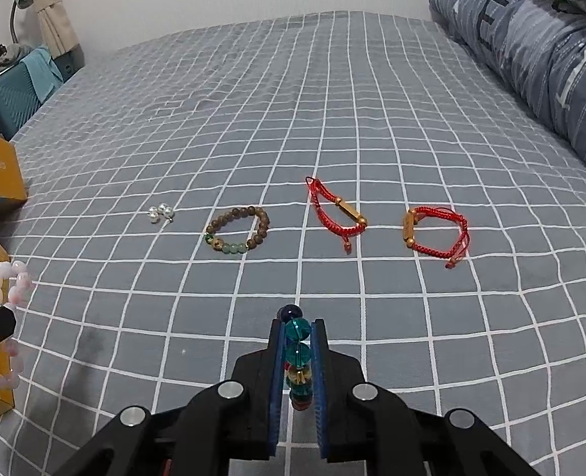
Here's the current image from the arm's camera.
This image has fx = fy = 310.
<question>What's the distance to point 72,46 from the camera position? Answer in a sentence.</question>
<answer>The distance between the lens and point 72,46 is 890 millimetres.</answer>
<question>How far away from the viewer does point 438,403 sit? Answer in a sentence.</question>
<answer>Point 438,403 has a depth from the camera of 169 millimetres.</answer>
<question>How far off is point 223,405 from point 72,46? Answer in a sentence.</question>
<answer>Going straight from point 72,46 to point 223,405 covers 1503 millimetres.</answer>
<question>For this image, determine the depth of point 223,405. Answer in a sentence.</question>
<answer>In this image, the depth of point 223,405 is roughly 65 millimetres.</answer>
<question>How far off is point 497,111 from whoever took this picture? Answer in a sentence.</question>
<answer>Looking through the camera, point 497,111 is about 470 millimetres away.</answer>
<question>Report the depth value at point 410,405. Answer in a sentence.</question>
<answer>Point 410,405 is at a depth of 172 millimetres.</answer>
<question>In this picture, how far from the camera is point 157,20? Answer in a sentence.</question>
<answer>Measured from the camera, point 157,20 is 905 millimetres away.</answer>
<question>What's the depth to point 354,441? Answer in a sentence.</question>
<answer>The distance between the lens and point 354,441 is 58 millimetres.</answer>
